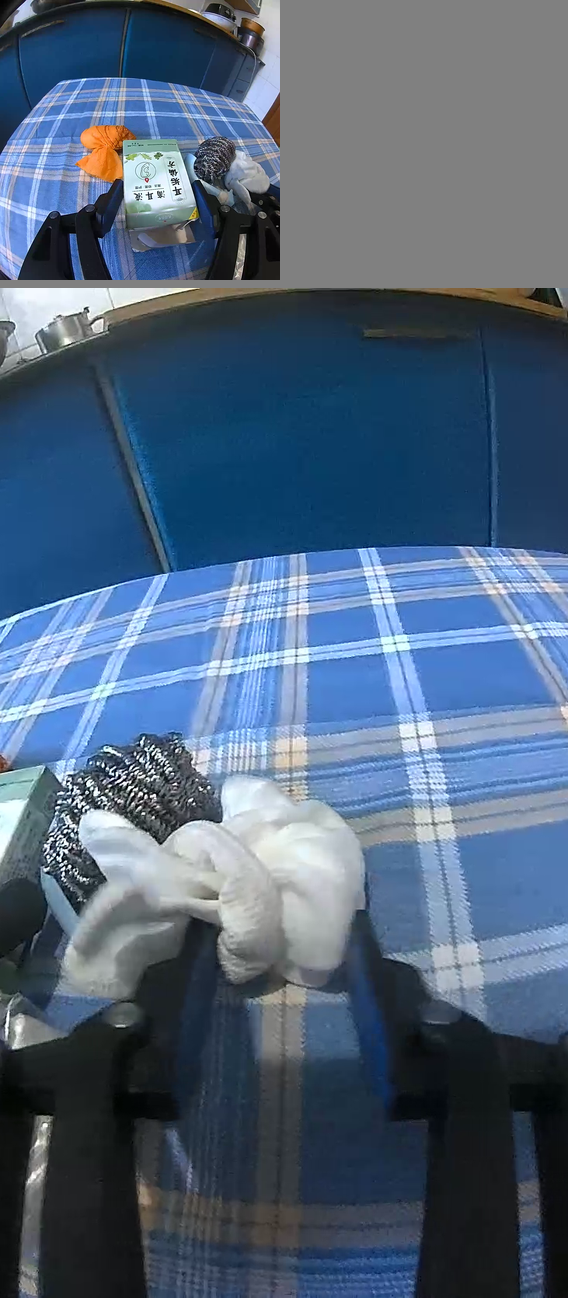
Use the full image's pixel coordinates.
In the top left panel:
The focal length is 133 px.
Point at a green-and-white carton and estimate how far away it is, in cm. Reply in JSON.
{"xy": [155, 182], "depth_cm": 10.6}
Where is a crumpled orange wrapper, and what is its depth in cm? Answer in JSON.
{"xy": [104, 151], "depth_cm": 12.4}
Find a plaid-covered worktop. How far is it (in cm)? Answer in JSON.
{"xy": [162, 107], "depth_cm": 22.5}
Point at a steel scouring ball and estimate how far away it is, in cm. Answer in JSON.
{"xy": [215, 159], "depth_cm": 12.4}
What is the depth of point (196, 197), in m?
0.100
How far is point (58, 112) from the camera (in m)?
0.177
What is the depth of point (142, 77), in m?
0.496
